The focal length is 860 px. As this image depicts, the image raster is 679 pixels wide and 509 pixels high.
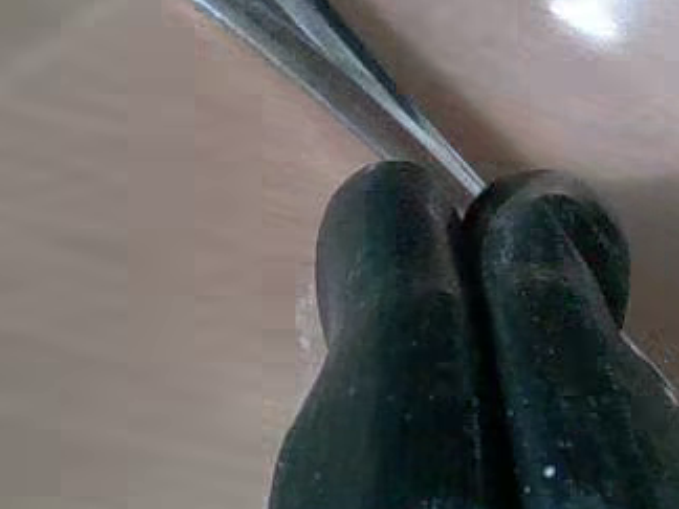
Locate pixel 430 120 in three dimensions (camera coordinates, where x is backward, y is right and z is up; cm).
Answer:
(-11.4, 1.3, 1.8)

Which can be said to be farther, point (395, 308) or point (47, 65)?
point (47, 65)

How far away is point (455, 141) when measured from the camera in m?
0.115

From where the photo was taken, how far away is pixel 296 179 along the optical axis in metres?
0.109

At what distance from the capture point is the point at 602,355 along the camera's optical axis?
0.210 feet

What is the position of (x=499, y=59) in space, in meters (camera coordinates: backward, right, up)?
(-0.117, 0.023, 0.028)

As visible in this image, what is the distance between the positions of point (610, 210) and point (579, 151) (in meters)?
0.010

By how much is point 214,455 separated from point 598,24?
0.081 metres

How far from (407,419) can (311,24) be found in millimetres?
72

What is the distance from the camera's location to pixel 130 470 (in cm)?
10.3

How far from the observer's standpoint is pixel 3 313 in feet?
0.343

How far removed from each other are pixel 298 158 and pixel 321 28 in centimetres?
2.0

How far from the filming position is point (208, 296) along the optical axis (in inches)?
4.21

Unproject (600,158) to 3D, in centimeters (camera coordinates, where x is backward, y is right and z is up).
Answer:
(-11.7, 3.7, 1.4)

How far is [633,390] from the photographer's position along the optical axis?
6.2 cm

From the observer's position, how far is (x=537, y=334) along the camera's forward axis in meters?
0.066

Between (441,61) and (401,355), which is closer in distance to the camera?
(401,355)

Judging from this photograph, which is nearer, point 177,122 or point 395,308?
point 395,308

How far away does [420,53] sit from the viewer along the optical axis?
0.115 m

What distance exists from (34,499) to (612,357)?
0.070m

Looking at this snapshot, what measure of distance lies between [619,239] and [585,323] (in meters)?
0.044
